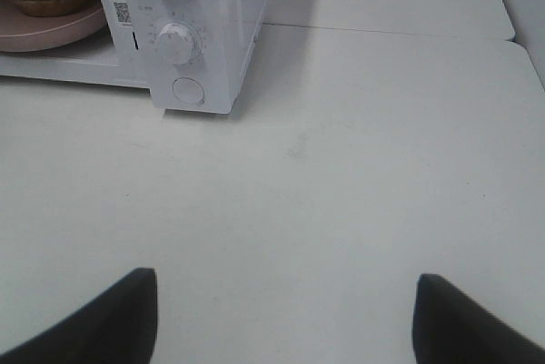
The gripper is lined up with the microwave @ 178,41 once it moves 103mm left and 44mm up.
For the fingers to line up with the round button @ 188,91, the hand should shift 107mm left.
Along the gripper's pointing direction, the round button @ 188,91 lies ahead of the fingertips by 417mm.
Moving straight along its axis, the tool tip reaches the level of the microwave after 372mm.
